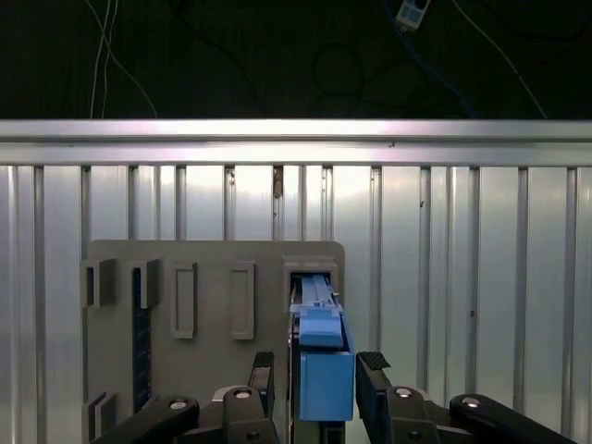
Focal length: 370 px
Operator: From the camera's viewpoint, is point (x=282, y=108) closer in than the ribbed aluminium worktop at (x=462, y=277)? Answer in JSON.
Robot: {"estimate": false}
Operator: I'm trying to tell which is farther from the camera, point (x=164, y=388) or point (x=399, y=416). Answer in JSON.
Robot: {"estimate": "point (x=164, y=388)"}
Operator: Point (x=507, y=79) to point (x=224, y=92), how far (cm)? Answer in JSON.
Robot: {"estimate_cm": 85.2}
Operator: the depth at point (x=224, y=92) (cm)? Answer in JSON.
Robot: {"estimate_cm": 109.3}
